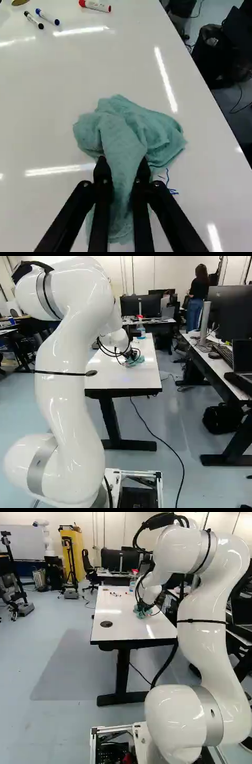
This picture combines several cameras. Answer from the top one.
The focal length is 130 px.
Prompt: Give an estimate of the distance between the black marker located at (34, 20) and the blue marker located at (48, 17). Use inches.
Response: 1.6

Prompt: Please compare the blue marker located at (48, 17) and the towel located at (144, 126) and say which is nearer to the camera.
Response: towel

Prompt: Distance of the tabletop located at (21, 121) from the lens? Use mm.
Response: 241

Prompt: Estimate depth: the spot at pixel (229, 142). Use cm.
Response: 22.4

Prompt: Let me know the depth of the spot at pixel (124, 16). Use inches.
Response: 15.5

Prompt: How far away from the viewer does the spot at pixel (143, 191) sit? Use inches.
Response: 4.6

